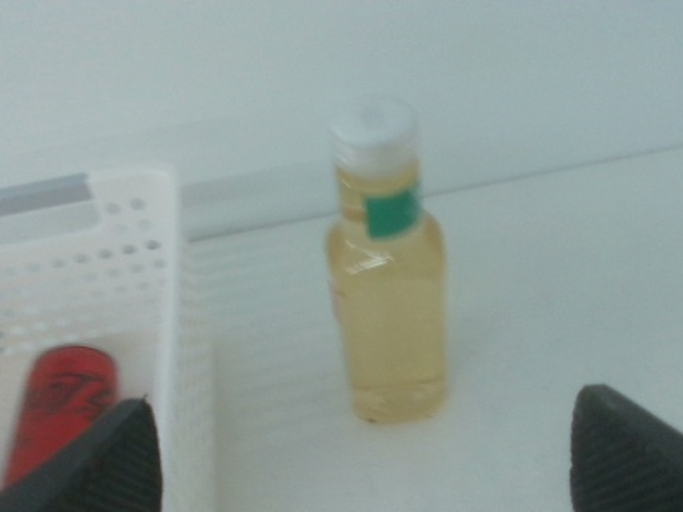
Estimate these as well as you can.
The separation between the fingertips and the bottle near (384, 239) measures 20.5 centimeters.
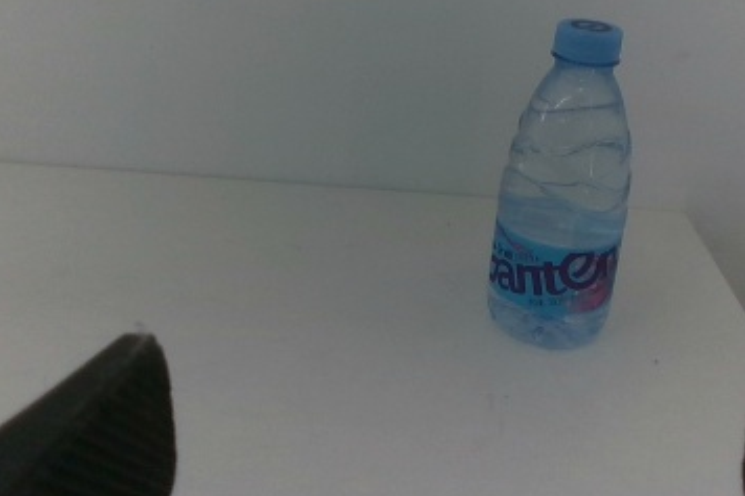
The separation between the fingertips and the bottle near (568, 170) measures 32.9 centimeters.
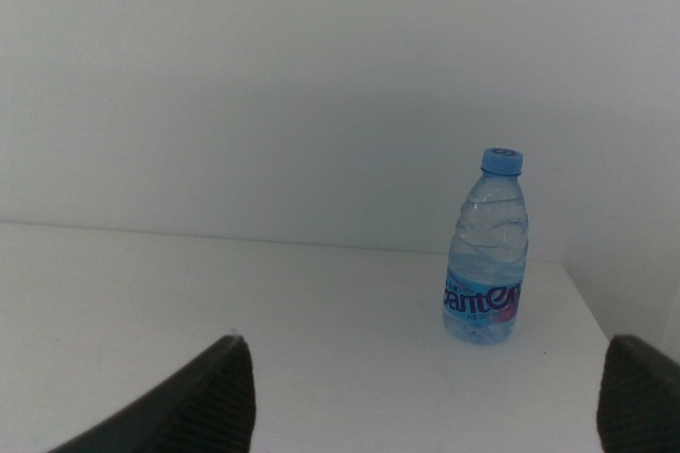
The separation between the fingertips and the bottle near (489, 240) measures 33.1 centimeters.
